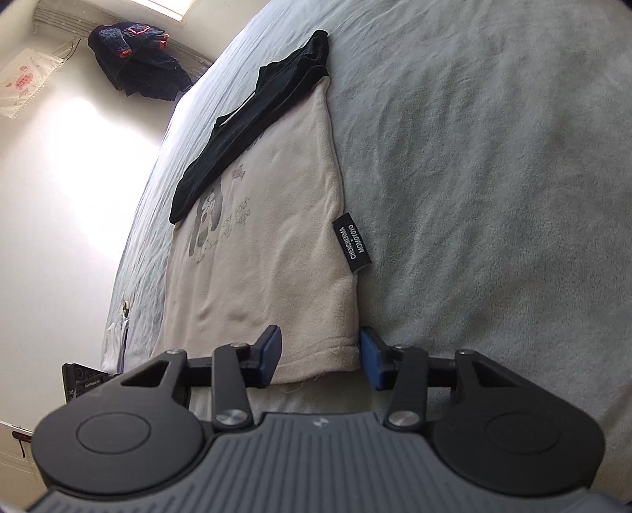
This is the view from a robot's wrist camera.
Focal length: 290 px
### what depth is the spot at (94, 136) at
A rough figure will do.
Estimated at 64 in.

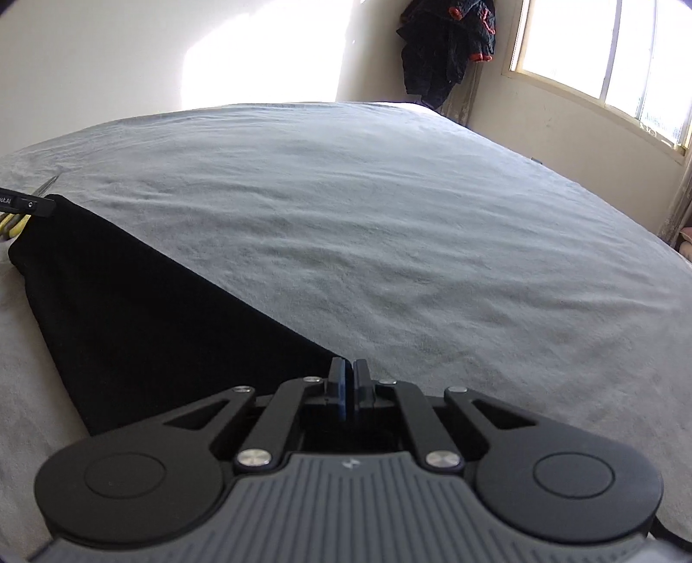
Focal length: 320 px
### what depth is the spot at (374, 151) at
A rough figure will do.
Estimated at 22 in.

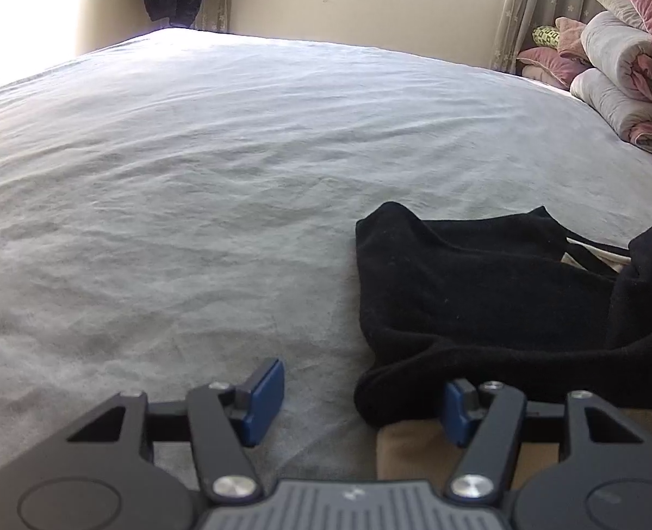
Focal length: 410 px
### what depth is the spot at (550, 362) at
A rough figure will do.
Estimated at 5 in.

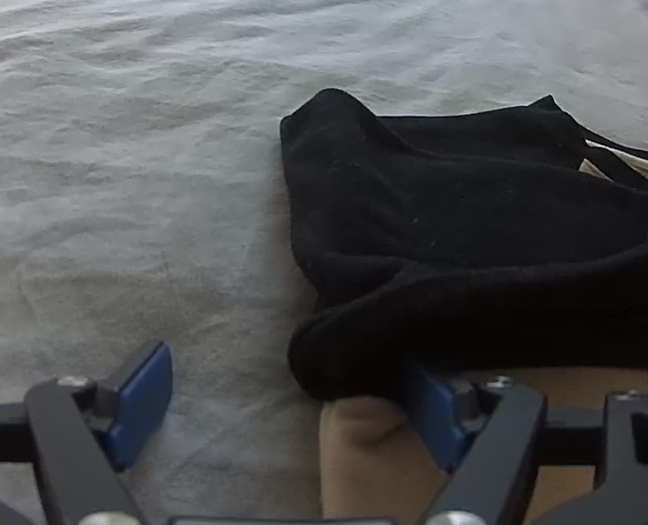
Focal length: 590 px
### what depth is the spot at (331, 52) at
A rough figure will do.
Estimated at 13 in.

